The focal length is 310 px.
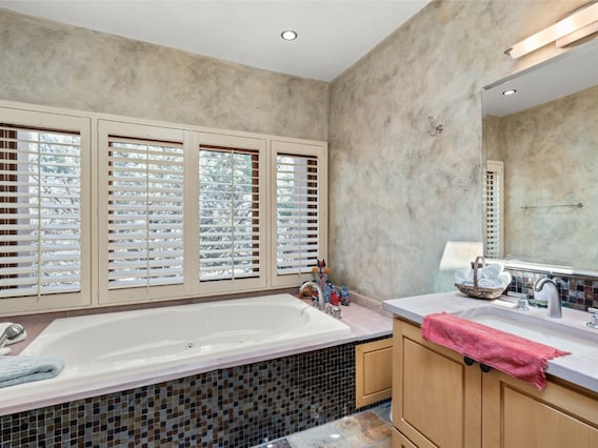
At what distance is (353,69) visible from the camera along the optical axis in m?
2.80

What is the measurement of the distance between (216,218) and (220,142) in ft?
2.16

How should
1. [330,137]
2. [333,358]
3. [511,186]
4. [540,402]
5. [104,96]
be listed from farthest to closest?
[330,137] > [104,96] > [333,358] > [511,186] > [540,402]

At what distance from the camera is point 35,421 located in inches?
51.8

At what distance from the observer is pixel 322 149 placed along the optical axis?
3.14 m

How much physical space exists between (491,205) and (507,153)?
0.28 m

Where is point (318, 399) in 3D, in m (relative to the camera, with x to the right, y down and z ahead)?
(0.12, 1.04, 1.87)

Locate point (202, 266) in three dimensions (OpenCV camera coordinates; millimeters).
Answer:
(-810, 359, 2649)

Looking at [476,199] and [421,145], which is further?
[421,145]

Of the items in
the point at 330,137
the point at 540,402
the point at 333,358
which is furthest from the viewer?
the point at 330,137

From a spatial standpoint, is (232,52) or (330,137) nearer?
(232,52)

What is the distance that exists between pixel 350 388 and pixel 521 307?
1.09 meters

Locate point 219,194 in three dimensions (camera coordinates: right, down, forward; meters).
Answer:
(-0.69, -0.26, 2.72)

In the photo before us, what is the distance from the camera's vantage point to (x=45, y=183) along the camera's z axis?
218cm

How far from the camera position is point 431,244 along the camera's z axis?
202 centimetres

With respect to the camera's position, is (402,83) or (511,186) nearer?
(511,186)

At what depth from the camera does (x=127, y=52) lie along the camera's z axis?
2.45 metres

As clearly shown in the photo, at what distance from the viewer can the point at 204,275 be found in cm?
269

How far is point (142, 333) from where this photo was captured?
238cm

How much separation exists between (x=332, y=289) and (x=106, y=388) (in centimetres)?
177

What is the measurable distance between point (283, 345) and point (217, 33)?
227cm

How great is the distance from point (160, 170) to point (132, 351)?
4.54ft

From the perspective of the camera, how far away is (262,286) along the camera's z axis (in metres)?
2.88
